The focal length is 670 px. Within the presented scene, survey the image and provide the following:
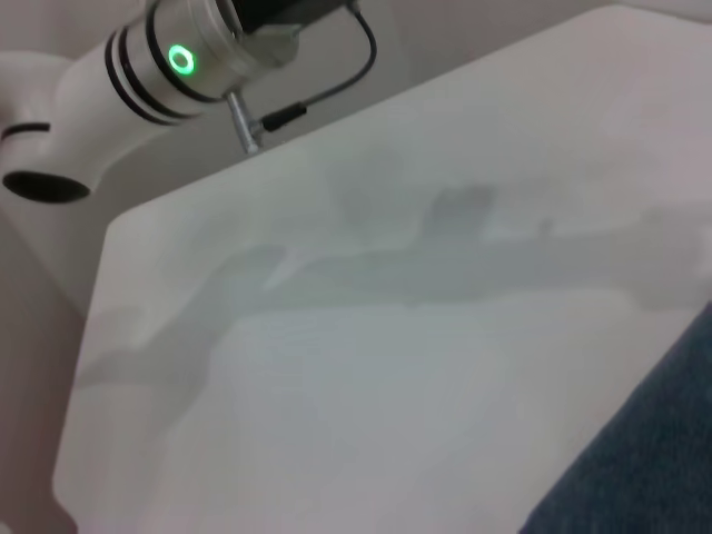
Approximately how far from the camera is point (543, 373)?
0.983ft

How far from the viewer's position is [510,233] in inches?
15.61

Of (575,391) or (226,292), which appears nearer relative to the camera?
(575,391)

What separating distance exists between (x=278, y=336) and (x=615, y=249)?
193mm

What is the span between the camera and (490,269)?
37.3 cm

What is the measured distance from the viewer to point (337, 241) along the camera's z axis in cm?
46.1

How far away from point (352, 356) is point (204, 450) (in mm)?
88

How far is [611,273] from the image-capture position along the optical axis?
1.100 feet

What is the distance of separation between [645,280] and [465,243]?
112 millimetres

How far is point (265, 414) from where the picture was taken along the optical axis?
345 millimetres

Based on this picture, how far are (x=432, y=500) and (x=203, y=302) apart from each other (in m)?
0.249

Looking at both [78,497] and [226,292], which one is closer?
[78,497]

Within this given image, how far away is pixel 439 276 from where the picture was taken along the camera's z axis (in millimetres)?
385

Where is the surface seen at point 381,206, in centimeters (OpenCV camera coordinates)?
(1.2, -4.5, 48.1)

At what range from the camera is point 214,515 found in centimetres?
30.3

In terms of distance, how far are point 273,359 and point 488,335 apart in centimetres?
12.4

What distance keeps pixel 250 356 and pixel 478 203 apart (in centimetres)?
17.6

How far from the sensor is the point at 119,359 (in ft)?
1.446

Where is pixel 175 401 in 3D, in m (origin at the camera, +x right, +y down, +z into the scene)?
(-0.106, 0.075, 0.382)

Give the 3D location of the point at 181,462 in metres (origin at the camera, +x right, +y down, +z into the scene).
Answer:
(-0.091, 0.097, 0.339)
